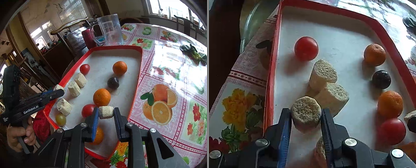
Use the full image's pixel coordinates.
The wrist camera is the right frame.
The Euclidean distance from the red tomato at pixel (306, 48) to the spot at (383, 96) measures 112 millimetres.
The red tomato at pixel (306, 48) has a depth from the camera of 189 millimetres.
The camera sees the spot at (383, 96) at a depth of 178 millimetres.
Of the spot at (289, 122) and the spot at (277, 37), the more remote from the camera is the spot at (277, 37).
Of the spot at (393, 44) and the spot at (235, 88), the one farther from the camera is the spot at (393, 44).
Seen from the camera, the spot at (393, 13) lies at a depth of 421 millimetres.
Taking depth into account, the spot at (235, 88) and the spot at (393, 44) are 268 millimetres apart.
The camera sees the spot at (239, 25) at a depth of 266 millimetres.
